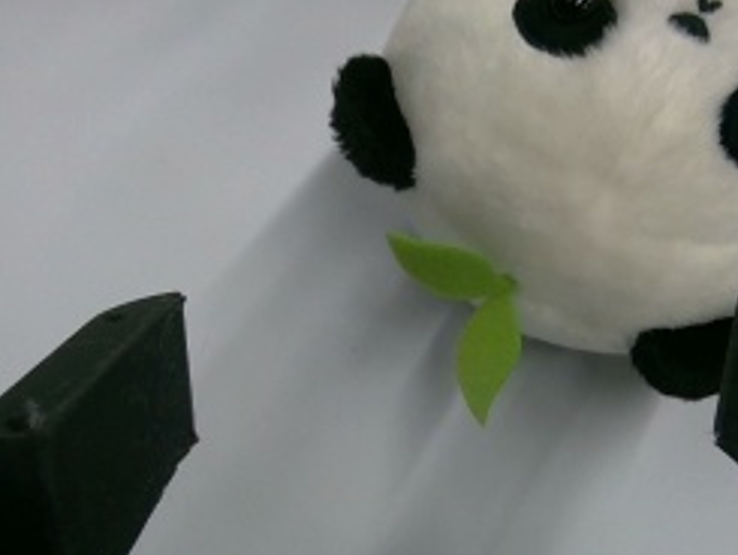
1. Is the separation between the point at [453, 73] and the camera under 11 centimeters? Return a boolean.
False
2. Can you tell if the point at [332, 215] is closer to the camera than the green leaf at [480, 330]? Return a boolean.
False
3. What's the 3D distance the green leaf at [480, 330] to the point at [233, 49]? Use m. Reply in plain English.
Straight-line distance, the green leaf at [480, 330] to the point at [233, 49]: 0.181 meters.
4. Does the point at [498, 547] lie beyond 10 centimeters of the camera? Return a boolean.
True
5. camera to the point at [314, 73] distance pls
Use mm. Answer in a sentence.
The camera is separated from the point at [314, 73] by 278 millimeters.
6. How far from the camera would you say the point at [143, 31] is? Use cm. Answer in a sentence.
The point at [143, 31] has a depth from the camera of 28.9 centimeters.
